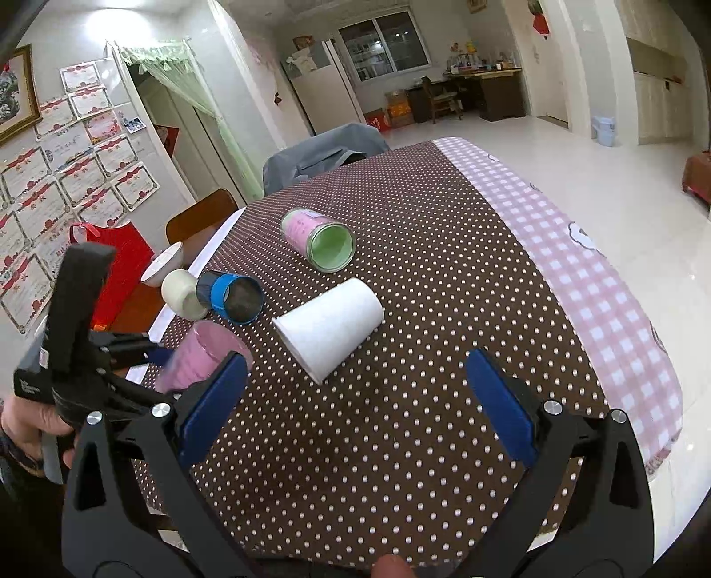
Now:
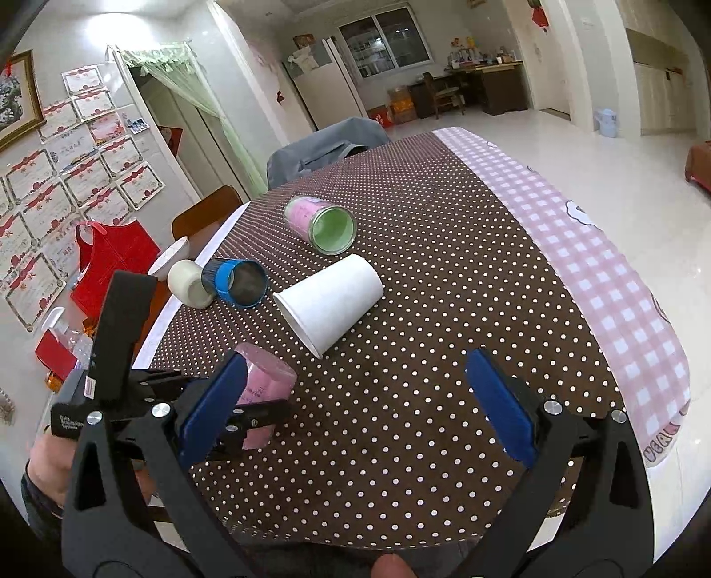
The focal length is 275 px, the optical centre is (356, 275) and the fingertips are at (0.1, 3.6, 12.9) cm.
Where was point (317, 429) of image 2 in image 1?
[317, 455]
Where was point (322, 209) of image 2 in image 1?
[321, 226]
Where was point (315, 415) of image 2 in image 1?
[315, 441]
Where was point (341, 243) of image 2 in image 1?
[339, 260]
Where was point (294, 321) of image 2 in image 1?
[292, 347]
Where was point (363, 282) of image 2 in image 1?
[363, 306]
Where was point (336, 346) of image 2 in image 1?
[335, 372]
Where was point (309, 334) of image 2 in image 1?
[308, 361]
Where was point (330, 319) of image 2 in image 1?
[330, 346]
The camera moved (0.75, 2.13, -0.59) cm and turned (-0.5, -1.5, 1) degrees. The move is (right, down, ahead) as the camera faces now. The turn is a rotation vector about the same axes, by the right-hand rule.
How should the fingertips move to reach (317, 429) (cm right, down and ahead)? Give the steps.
Match in image 1: (317, 455)
Lens distortion: too large to triangulate
Depth ≈ 19.9 cm
Right of the camera ≈ -3.2 cm
Down from the camera ≈ 12.7 cm
Offset = (right, down, depth) - fingertips = (-3.2, 12.7, 19.9) - (0.1, 3.6, 12.9) = (-3.3, 9.1, 7.0) cm
Between the fingers? no
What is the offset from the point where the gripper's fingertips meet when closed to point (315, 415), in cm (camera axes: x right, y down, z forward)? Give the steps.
Match in image 1: (315, 441)
Lens distortion: too large to triangulate
Depth ≈ 20.9 cm
Right of the camera ≈ -3.4 cm
Down from the camera ≈ 11.8 cm
Offset = (right, down, depth) - fingertips = (-3.4, 11.8, 20.9) - (0.1, 3.6, 12.9) = (-3.5, 8.2, 8.0) cm
Between the fingers? no
